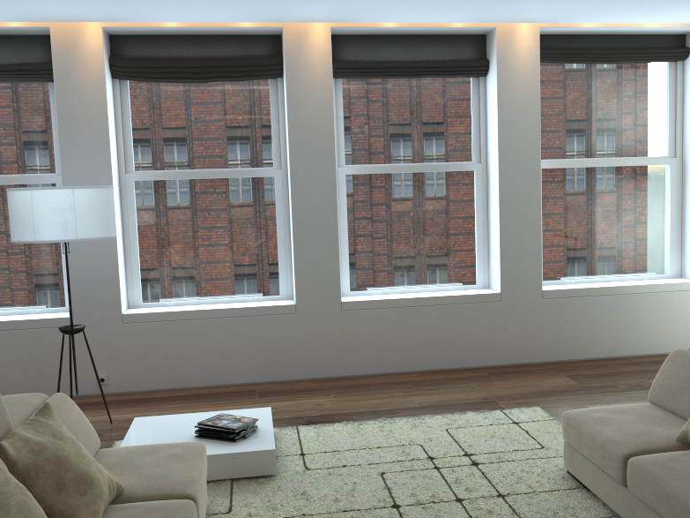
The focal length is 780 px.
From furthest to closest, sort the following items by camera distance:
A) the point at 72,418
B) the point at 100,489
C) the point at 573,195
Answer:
the point at 573,195
the point at 72,418
the point at 100,489

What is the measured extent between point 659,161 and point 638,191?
1.15ft

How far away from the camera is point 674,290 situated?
23.6 ft

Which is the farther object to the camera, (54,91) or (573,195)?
(573,195)

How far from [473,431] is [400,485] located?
106cm

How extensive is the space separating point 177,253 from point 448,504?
3.82 meters

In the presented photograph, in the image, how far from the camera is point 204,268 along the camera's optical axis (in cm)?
699

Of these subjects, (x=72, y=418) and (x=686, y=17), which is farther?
(x=686, y=17)

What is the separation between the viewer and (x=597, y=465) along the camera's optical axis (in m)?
3.86

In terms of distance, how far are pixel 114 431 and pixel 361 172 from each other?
306cm

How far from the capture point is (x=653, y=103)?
24.3 feet

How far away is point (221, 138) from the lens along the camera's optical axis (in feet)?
22.8

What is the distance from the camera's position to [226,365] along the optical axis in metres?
6.75

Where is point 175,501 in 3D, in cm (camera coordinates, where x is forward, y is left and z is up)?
(326, 70, -101)

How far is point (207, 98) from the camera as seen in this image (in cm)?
691

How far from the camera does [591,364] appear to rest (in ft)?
22.8

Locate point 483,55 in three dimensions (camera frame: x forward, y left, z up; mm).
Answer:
(7082, -1257, 1847)

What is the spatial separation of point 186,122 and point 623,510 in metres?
4.87

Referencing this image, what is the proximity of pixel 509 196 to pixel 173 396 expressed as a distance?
133 inches

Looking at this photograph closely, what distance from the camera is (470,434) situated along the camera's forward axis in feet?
16.6

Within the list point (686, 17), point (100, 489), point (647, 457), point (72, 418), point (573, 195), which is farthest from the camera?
point (573, 195)

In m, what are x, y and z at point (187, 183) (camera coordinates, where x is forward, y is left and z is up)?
(6.91, 1.37, 0.65)

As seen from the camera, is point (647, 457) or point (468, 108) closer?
point (647, 457)
